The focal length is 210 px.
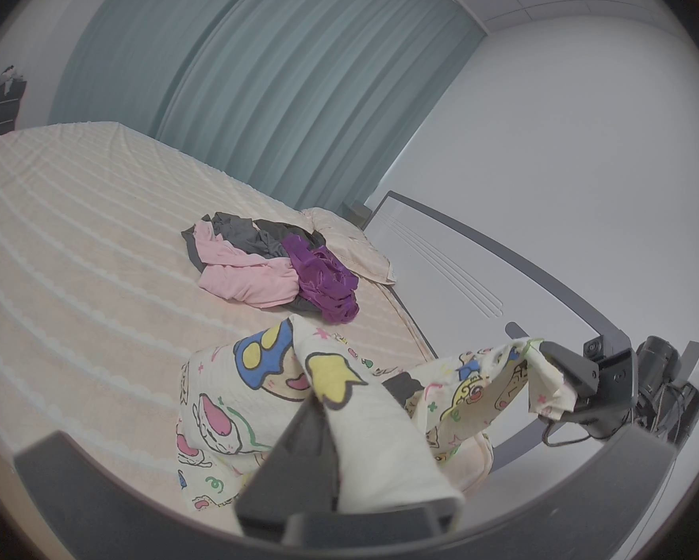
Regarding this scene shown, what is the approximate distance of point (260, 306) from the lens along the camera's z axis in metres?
0.414

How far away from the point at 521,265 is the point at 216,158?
1.858 m

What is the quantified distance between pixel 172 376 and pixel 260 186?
153.7 centimetres

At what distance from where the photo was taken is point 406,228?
1.092m

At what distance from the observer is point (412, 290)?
2.928 feet

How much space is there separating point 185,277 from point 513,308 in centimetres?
83.9

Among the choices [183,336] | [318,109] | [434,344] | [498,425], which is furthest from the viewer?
[318,109]

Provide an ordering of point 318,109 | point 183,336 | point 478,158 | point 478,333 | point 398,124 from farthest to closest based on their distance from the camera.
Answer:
point 398,124, point 318,109, point 478,158, point 478,333, point 183,336

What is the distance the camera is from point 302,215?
1.247m

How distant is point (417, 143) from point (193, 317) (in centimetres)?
175.0

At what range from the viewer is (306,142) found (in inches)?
52.13

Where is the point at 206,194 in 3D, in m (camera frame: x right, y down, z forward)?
(-0.571, -0.335, 0.672)

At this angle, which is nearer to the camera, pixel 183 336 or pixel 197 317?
pixel 183 336

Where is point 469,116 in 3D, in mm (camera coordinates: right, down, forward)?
(769, -1015, 955)

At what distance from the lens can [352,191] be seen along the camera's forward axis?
1703 mm

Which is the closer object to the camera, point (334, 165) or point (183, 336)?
point (183, 336)

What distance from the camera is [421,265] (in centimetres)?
90.2

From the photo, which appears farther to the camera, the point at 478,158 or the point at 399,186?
the point at 399,186

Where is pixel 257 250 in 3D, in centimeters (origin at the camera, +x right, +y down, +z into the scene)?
(-22.4, -7.2, 46.9)

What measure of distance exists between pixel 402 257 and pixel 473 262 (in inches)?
15.43

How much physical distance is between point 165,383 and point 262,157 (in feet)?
5.135

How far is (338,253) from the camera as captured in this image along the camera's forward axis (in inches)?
34.61

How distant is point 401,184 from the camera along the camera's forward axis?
53.42 inches
